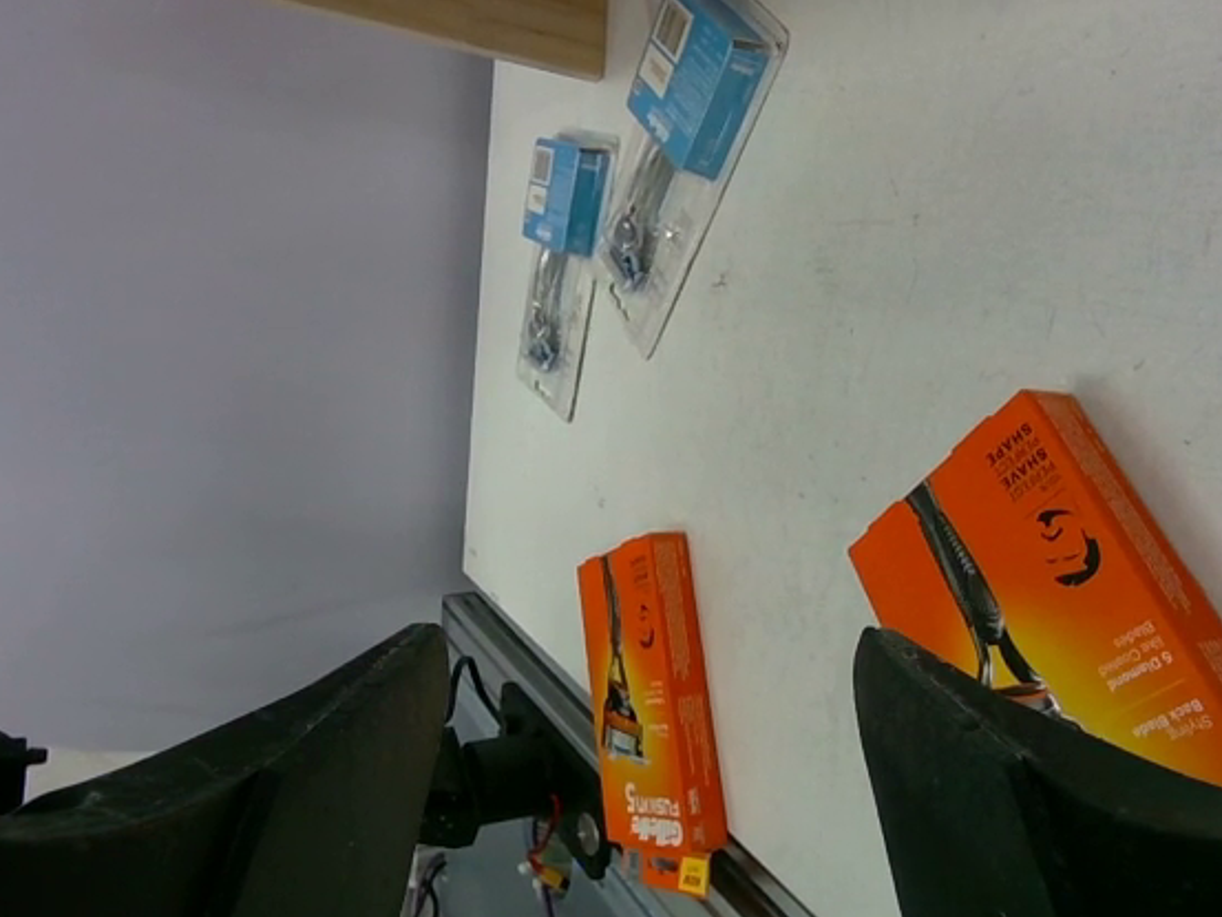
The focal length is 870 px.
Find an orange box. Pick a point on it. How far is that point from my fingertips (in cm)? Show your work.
Where the fingertips would meet: pixel (634, 628), depth ≈ 14.9 cm
Orange box: pixel (664, 803), depth ≈ 48.1 cm
Forward = object depth − fingertip depth = 48.1 − 14.9 = 33.2 cm
Right of the fingertips ≈ 1.0 cm
Down from the fingertips ≈ 13.9 cm
Distance = √(forward² + right² + down²) = √(33.2² + 1.0² + 13.9²) = 36.0 cm
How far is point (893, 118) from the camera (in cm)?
35.6
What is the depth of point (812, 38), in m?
0.399
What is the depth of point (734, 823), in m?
0.463
